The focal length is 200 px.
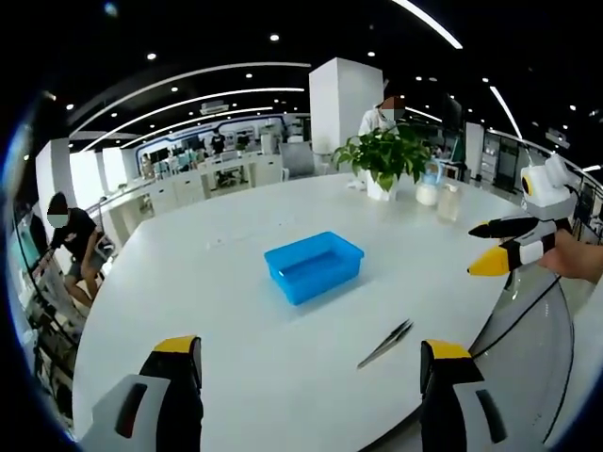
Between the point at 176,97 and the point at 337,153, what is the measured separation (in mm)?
4404

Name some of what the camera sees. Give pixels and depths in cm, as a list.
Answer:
- white table [236,319]: 31.9 cm
- blue container [315,266]: 43.9 cm

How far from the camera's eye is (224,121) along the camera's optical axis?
14.563 feet

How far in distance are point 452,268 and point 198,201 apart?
8.797 ft

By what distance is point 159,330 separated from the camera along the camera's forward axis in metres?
0.277

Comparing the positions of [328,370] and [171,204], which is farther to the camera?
[171,204]

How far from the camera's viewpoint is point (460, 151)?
1395 millimetres

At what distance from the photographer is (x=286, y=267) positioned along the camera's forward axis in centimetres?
43.2

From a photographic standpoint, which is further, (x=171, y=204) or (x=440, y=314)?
(x=171, y=204)

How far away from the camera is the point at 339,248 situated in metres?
0.450

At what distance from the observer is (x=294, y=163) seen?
8.211 feet

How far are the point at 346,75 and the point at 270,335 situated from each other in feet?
10.706

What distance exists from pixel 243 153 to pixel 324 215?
4.158 metres

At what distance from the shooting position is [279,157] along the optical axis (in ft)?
8.064

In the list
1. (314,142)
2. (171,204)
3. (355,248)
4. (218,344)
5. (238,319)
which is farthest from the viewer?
(314,142)

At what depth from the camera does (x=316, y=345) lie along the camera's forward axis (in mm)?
275

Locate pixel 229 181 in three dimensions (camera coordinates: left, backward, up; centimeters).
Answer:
(204.2, -443.4, 153.7)

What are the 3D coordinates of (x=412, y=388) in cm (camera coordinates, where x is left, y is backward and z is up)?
(-13.5, -19.2, -19.6)
